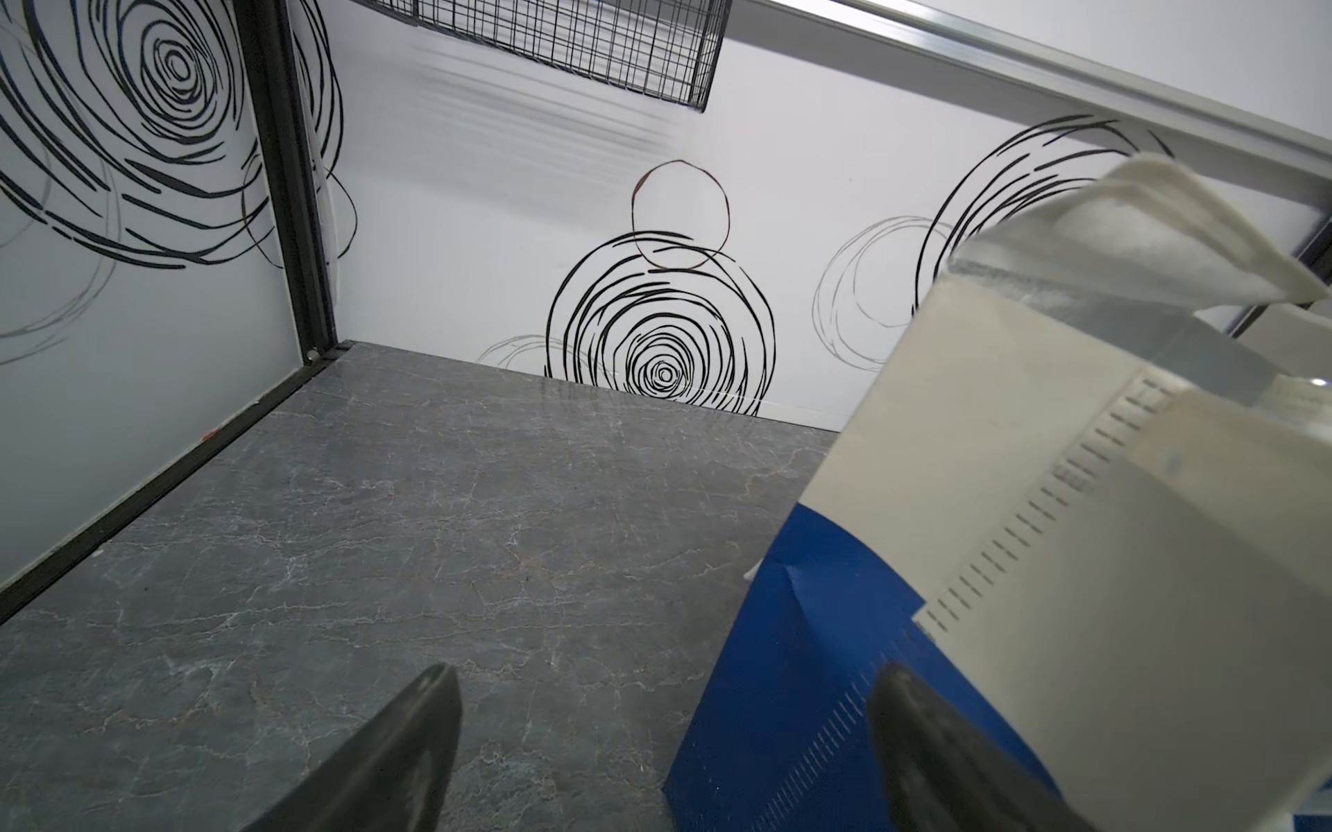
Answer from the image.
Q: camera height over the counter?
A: 287 mm.
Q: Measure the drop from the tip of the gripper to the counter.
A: 197 mm.
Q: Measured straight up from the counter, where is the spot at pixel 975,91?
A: 387 mm.
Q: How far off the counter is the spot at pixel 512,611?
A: 0 mm.
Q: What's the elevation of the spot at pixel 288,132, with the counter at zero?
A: 199 mm.
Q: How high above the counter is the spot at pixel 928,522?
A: 217 mm.
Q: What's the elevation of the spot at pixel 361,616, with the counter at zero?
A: 0 mm.
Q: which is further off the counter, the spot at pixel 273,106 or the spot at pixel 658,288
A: The spot at pixel 273,106.
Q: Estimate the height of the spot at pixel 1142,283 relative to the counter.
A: 283 mm.
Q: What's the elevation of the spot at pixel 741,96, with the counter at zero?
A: 327 mm.
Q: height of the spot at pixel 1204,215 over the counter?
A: 296 mm.
